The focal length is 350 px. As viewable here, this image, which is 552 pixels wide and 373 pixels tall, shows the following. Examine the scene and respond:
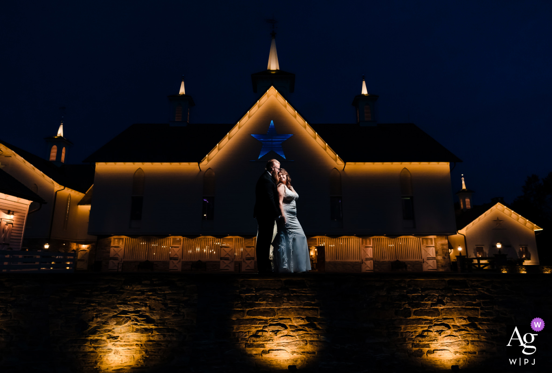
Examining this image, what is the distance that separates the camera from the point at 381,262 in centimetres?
2116

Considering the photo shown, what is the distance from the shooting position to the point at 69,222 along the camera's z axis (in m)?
26.2

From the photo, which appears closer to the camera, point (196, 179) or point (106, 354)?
point (106, 354)

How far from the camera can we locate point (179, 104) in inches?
1112

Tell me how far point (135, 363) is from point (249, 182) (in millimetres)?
14211

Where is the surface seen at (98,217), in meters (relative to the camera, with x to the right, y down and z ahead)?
(-10.86, 1.89, 21.27)

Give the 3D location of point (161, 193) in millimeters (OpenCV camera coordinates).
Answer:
(-7030, 457, 21438)

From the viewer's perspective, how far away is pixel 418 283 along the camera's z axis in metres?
8.10

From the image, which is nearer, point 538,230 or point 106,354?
point 106,354

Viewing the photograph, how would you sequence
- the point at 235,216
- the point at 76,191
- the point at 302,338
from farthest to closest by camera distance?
1. the point at 76,191
2. the point at 235,216
3. the point at 302,338

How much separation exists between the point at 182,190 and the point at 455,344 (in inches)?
675

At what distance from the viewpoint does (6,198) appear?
605 inches

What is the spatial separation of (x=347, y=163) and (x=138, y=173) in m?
13.2

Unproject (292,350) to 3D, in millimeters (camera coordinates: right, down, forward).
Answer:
(361, 3605, 7656)

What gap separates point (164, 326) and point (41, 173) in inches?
897

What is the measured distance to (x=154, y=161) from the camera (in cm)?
2155

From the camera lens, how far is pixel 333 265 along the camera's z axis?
21.0m

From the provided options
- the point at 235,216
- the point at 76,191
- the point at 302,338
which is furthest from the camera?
the point at 76,191

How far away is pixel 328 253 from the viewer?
21.3 metres

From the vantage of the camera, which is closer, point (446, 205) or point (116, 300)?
point (116, 300)

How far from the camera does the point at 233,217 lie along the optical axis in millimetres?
20953

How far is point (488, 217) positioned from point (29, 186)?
118 ft

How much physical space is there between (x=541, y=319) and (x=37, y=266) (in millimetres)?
13823
